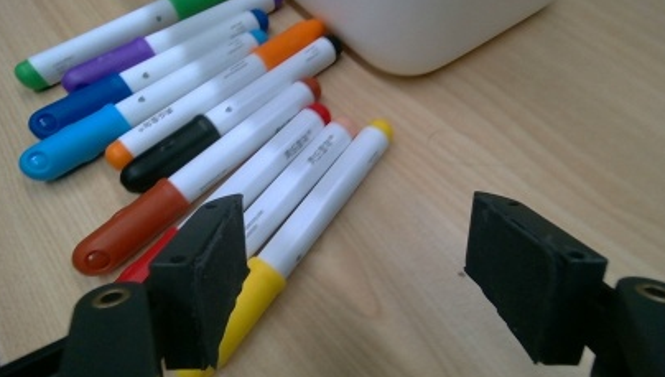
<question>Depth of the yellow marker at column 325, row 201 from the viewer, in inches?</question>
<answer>About 6.0 in from the camera.</answer>
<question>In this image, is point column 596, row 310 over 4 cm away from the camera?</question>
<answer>yes</answer>
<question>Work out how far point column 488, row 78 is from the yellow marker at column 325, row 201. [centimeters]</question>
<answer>Looks like 13.0 cm.</answer>
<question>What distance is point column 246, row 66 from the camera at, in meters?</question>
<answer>Somewhere near 0.185 m.</answer>
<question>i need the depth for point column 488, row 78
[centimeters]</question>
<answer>About 20.9 cm.</answer>
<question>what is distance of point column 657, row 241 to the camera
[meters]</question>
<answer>0.164 m or so.</answer>
